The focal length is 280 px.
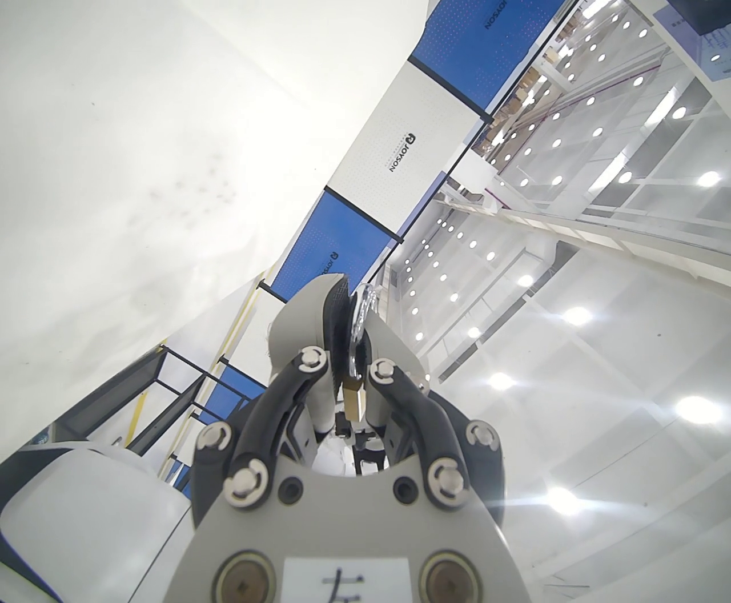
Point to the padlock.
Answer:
[354,399]

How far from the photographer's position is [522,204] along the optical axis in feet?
29.84

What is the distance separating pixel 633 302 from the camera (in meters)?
5.57

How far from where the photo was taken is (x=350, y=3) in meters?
0.23

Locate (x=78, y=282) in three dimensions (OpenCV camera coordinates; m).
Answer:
(-0.185, -0.013, 0.172)

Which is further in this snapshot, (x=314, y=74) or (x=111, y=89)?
(x=314, y=74)

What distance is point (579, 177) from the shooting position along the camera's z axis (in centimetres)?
757.4

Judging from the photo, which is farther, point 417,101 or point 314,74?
point 417,101

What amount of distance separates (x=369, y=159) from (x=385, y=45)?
2.72m

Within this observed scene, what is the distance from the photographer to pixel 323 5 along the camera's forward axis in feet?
0.66

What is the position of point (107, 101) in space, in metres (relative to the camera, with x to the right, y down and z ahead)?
(-0.116, -0.094, 0.116)

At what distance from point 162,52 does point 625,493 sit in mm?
7331

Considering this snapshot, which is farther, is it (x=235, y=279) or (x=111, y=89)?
(x=235, y=279)

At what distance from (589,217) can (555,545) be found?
7821 millimetres

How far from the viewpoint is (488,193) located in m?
9.93

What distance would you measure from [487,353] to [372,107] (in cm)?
883.3

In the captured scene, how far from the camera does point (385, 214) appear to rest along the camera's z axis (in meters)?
3.04

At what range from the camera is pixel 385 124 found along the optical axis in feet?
8.80
